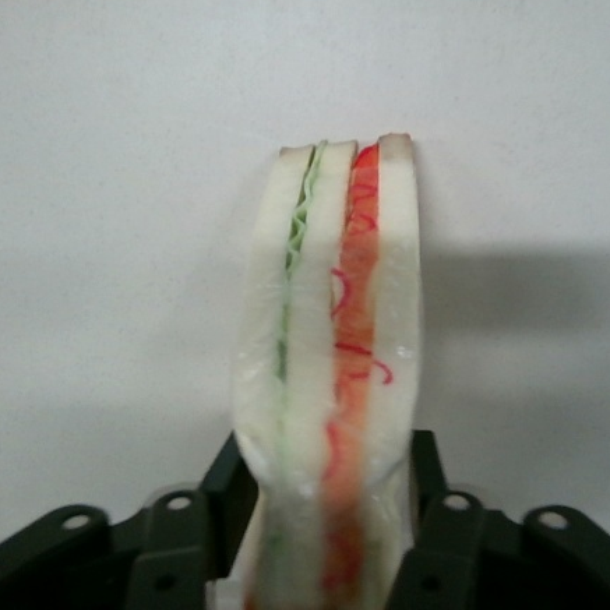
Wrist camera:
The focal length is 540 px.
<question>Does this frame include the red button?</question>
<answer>no</answer>
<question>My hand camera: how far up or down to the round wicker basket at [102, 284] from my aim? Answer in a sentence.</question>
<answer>The camera can't see the round wicker basket from here.</answer>
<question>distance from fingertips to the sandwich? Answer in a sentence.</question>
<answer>The straight-line distance between the gripper tips and the sandwich is 0.046 meters.</answer>
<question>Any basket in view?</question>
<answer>no</answer>
